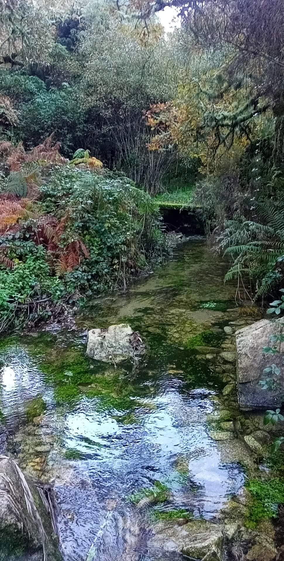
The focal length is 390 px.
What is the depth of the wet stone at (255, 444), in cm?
290.4
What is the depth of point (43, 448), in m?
2.969
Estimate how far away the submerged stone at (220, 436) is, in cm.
302.3
